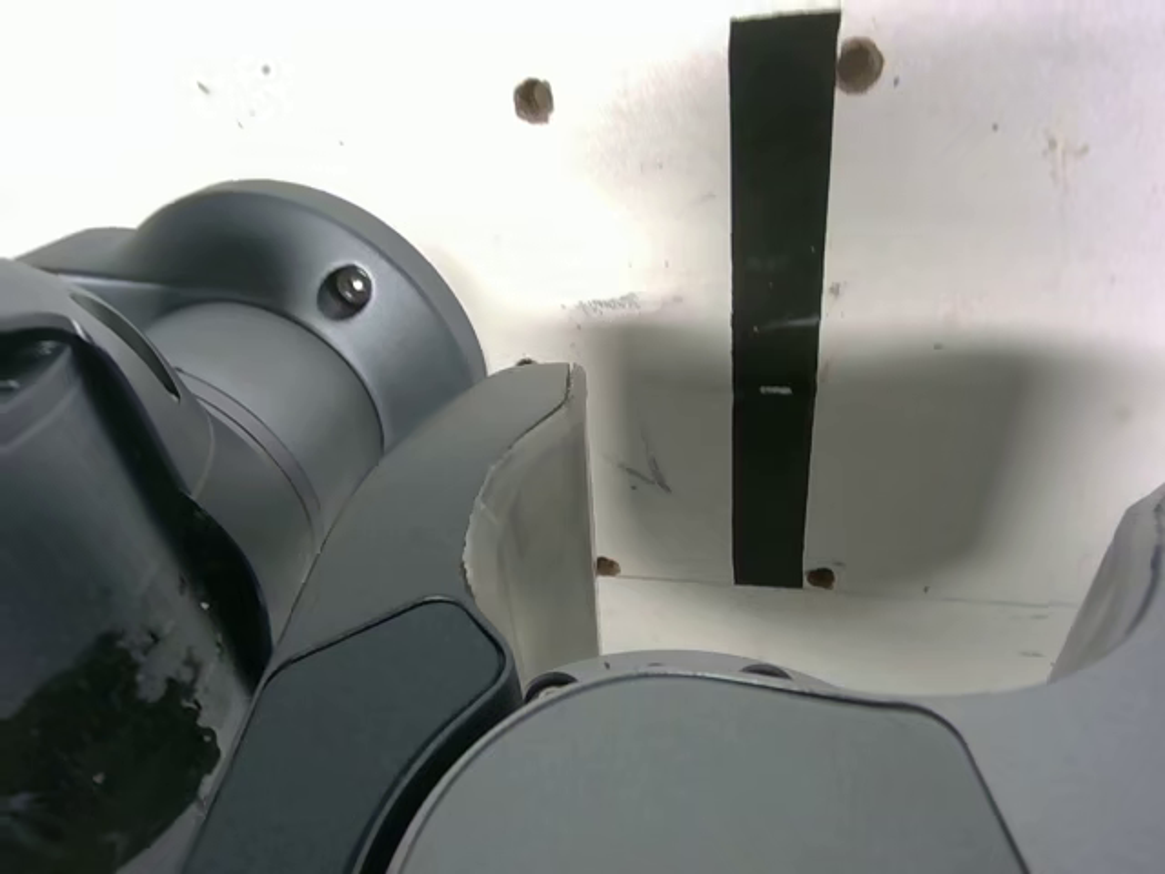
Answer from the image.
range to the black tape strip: 13.7 cm.
